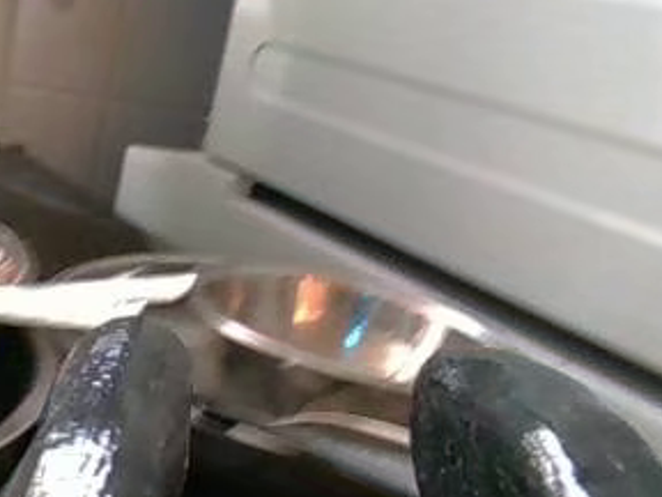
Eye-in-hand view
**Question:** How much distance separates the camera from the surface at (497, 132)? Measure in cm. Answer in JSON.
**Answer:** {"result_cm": 45.2}

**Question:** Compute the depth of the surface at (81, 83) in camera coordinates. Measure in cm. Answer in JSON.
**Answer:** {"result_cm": 74.9}

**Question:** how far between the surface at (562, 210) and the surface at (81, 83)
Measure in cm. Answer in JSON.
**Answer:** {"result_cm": 46.1}

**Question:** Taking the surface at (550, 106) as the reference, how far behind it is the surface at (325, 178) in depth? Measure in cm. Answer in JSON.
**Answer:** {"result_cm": 9.9}

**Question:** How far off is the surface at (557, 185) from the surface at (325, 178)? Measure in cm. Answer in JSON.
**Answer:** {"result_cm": 14.8}

